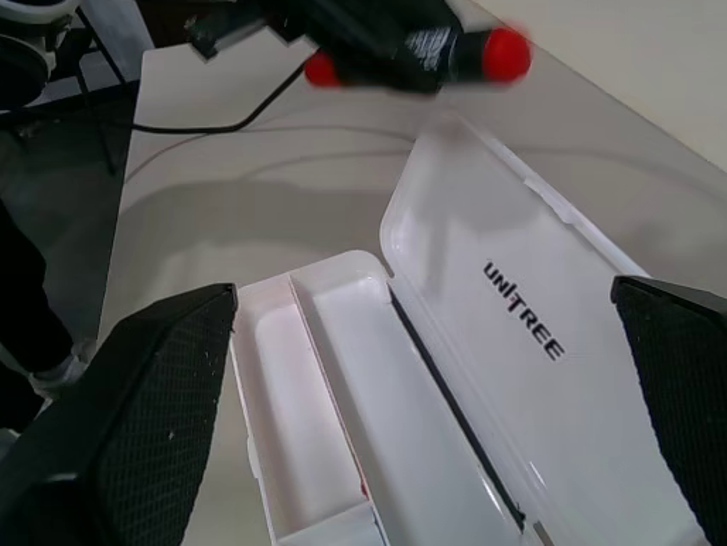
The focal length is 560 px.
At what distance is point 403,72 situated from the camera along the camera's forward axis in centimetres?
17.1

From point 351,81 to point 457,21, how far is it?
0.140 feet

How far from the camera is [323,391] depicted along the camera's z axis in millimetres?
264

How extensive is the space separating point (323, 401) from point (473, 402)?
0.07m

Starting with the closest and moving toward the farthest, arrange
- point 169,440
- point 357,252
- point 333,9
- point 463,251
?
point 169,440 → point 333,9 → point 463,251 → point 357,252

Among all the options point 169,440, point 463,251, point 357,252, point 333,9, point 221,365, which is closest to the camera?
point 169,440

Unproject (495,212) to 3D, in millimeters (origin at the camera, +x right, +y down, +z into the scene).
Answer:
(53, -24, 221)

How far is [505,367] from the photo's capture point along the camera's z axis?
0.21 metres

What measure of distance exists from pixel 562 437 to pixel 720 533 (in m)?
0.12

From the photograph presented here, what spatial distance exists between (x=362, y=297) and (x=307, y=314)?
3.1cm

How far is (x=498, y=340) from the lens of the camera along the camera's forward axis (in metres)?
0.22

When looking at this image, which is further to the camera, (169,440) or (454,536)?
(454,536)

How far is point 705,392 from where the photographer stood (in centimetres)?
7.4

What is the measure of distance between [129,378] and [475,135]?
196 mm

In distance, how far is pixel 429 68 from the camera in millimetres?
168

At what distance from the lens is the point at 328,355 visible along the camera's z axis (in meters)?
0.28

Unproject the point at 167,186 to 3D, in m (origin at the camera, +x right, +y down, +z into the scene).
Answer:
(-0.155, -0.069, 0.444)

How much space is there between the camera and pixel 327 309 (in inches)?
11.98

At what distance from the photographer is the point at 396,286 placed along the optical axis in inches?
11.40

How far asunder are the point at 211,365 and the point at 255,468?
0.504 ft

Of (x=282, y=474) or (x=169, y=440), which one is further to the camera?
(x=282, y=474)

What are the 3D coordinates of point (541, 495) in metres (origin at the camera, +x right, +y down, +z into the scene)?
(0.063, 0.079, 0.199)
